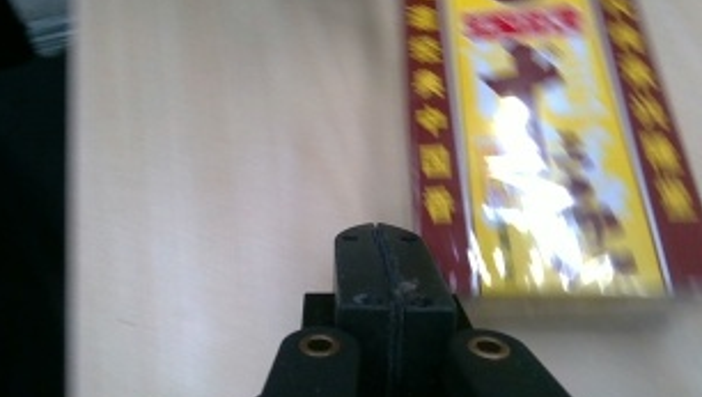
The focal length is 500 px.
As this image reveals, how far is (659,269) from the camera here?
9.9cm

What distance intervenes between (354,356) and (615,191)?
7.3cm

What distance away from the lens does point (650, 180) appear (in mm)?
108

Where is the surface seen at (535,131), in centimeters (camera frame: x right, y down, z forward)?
(4.1, -1.5, 11.4)

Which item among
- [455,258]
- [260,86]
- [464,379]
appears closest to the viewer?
[464,379]

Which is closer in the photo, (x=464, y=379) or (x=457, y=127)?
(x=464, y=379)

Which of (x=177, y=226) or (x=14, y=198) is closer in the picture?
(x=177, y=226)

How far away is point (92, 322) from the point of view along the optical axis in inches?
4.81

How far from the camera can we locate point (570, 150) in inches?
4.40

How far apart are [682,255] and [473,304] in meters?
0.043

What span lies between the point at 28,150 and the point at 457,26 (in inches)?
8.22

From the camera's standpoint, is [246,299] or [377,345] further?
[246,299]

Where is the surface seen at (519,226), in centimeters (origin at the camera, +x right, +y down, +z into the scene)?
(3.5, 0.6, 10.5)

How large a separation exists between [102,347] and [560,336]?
0.111 m

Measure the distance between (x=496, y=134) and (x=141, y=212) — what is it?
0.096 meters

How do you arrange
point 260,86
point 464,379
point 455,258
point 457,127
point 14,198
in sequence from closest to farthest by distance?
point 464,379 → point 455,258 → point 457,127 → point 260,86 → point 14,198

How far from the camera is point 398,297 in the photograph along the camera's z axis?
73 millimetres

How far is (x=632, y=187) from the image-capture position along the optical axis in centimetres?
10.7

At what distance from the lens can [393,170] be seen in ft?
0.462

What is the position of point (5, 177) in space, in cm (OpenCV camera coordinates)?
(-15.7, -0.9, 21.8)

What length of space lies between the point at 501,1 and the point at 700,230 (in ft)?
0.236

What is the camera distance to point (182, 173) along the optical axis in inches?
5.62

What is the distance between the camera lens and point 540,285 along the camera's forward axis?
99mm
